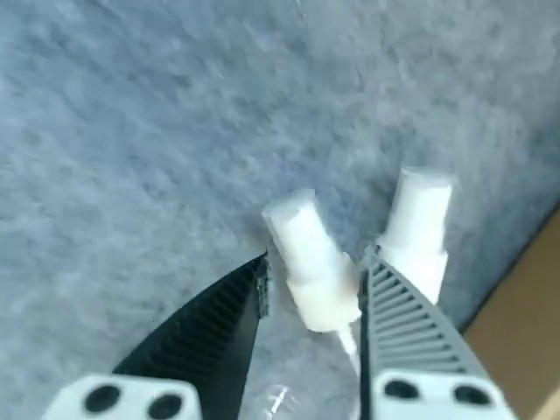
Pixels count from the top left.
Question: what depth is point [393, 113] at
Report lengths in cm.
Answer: 12.5 cm.

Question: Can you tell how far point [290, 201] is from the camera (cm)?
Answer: 12.5 cm.

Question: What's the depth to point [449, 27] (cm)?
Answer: 12.1 cm.

